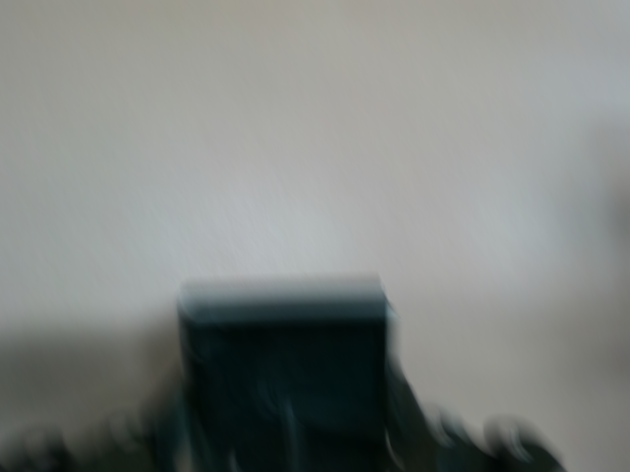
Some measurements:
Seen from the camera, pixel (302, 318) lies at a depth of 12.7 cm.
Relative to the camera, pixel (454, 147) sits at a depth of 24.5 cm.
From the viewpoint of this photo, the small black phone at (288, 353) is 12.8 cm away.
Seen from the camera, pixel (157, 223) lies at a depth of 17.6 cm.
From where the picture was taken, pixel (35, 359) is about 15.3 cm away.
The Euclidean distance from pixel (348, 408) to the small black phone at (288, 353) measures 2.9 cm.
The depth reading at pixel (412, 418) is 11.7 cm.
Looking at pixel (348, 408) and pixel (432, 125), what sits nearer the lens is pixel (348, 408).
